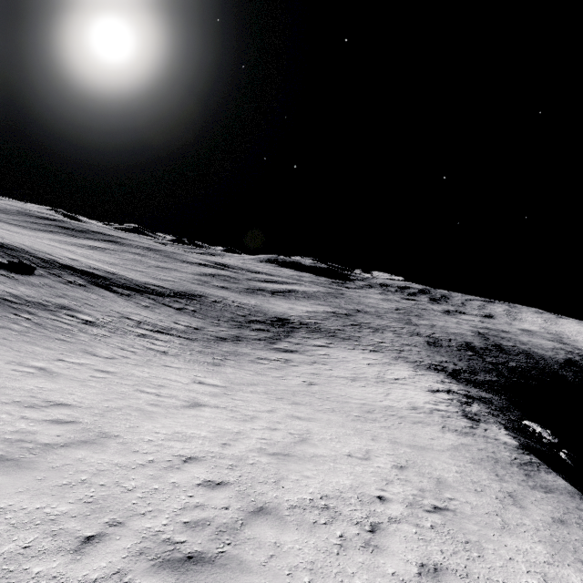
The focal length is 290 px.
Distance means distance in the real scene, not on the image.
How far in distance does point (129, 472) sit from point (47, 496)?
1352 mm

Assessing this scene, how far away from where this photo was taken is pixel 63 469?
17.4 feet

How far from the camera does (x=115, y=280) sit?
35.2 meters

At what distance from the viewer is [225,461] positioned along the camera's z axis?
7000mm

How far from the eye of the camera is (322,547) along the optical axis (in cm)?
484

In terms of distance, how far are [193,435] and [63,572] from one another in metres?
4.72

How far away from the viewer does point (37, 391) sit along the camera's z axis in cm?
824

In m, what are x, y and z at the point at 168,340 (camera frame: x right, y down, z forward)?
(-9.19, 3.66, 21.88)

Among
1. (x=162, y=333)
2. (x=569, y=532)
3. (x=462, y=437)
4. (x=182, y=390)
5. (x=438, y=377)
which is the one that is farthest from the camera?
(x=438, y=377)

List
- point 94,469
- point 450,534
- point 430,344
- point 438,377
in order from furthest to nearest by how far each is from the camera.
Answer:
point 430,344 > point 438,377 > point 450,534 > point 94,469

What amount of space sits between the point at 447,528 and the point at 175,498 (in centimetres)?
565

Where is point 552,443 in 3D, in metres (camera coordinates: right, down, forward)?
(16.59, 9.64, 18.53)

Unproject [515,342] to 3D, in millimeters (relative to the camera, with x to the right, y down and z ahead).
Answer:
(44809, 10312, 58406)

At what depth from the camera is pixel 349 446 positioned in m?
9.71

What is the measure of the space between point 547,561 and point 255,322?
106 feet

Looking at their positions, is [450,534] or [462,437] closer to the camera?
[450,534]

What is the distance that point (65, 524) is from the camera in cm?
410

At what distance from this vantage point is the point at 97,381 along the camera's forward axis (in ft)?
34.4

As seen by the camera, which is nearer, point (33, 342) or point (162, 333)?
point (33, 342)

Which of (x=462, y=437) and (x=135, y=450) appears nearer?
(x=135, y=450)

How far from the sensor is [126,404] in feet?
29.8

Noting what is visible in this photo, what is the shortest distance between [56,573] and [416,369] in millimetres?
31312

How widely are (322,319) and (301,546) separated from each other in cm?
4392
